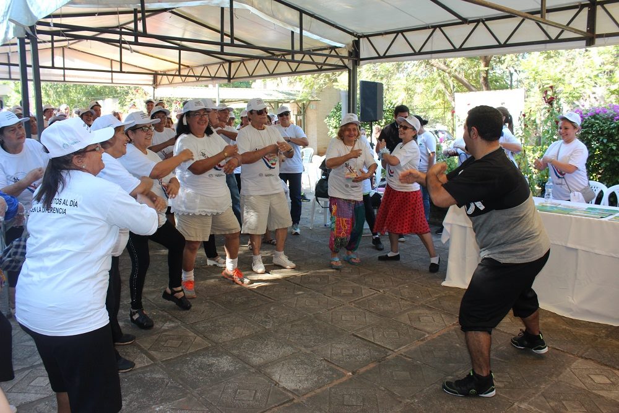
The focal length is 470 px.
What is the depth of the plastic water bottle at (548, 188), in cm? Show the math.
Endpoints: (549, 178), (547, 199)
Actual size ≈ 23.5 cm
Size in pixels = sqrt((549 - 547)^2 + (199 - 178)^2) = 21 px
Distance = focal length * actual size / size in pixels = 470 * 23.5 / 21 = 526.0 cm
